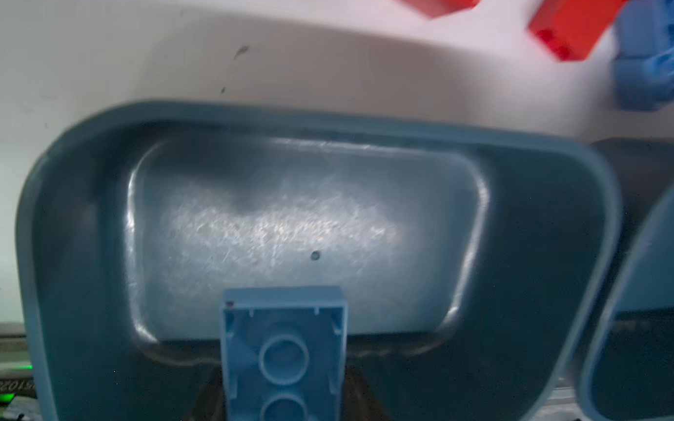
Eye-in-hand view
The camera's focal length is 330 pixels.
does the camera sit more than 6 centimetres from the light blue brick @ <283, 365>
yes
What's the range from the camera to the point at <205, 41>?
Approximately 14.5 centimetres.
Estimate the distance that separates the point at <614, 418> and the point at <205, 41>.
Approximately 30.5 centimetres.
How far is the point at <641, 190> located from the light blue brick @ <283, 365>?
They're about 19.4 centimetres apart.
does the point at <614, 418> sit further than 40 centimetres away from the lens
no
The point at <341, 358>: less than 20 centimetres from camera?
yes
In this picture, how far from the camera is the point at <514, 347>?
21.0 centimetres.
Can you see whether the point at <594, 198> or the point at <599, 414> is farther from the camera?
The point at <599, 414> is farther.
